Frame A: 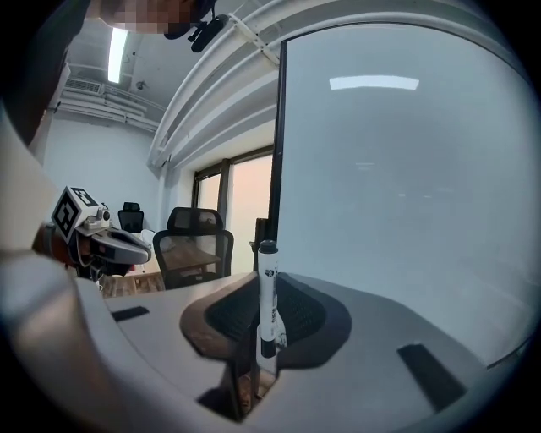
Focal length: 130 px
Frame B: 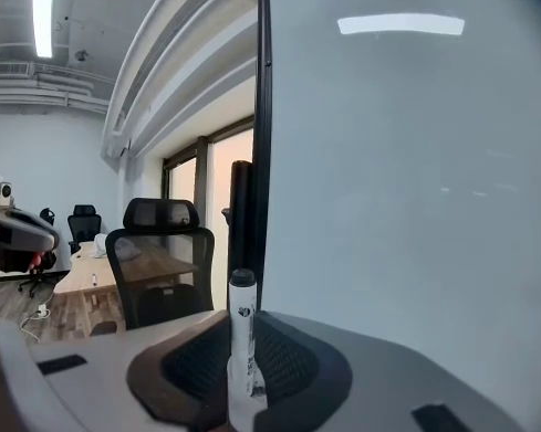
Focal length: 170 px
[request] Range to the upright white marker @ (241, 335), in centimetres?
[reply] 9.3 centimeters
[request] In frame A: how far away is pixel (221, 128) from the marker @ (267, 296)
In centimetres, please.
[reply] 149.2 centimeters
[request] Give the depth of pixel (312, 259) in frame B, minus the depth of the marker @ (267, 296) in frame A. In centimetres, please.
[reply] 2.9 centimeters
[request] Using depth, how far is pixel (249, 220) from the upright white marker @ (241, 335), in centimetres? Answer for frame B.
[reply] 10.3 centimeters
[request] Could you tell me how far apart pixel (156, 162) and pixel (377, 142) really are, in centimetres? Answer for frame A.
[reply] 315.0 centimeters
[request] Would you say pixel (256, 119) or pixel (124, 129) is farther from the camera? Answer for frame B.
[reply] pixel (124, 129)
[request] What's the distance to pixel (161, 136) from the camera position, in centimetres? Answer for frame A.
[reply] 117.5 centimeters
